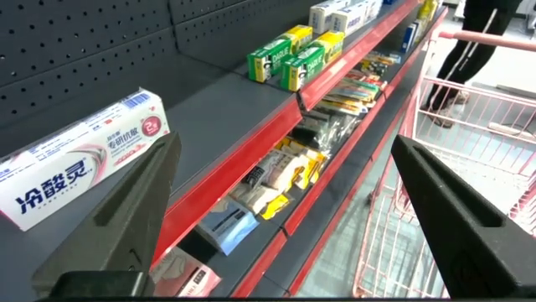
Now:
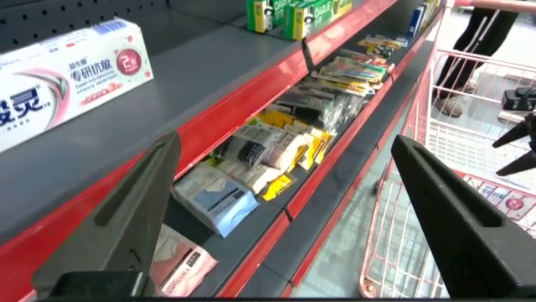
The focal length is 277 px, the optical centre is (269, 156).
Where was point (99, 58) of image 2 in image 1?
[129, 128]
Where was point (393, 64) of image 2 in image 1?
[385, 81]
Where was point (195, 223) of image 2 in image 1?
[200, 241]
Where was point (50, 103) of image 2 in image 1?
[92, 169]
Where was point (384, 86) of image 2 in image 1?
[377, 105]
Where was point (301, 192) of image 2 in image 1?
[298, 210]
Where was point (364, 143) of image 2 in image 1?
[359, 154]
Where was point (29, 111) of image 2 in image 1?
[77, 178]
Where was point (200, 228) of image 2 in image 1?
[205, 248]
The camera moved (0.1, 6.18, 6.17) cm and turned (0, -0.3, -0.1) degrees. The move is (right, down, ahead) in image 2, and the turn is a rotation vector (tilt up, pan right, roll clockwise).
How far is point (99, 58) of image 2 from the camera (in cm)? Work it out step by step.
Same point in image 1: (129, 128)
Lens distortion: small
Corrected for the turn = (129, 128) rotated by (0, 0.3, 0.1) degrees = (131, 128)
Disparity in y = 128 - 58 = 70 px
Pixels from centre = 128 - 156 = -28 px
Depth = (focal length × move down - pixels from centre × move ahead) / disparity = (277 × 6.18 - (-28) × 6.17) / 70 = (1711.86 - (-172.76)) / 70 = 1884.62 / 70 = 26.9 cm
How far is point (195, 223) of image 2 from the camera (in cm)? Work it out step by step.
Same point in image 1: (200, 241)
Lens distortion: small
Corrected for the turn = (200, 241) rotated by (0, 0.3, 0.1) degrees = (201, 241)
Disparity in y = 241 - 223 = 18 px
Pixels from centre = 241 - 156 = 85 px
Depth = (focal length × move down - pixels from centre × move ahead) / disparity = (277 × 6.18 - 85 × 6.17) / 18 = (1711.86 - 524.45) / 18 = 1187.41 / 18 = 66.0 cm
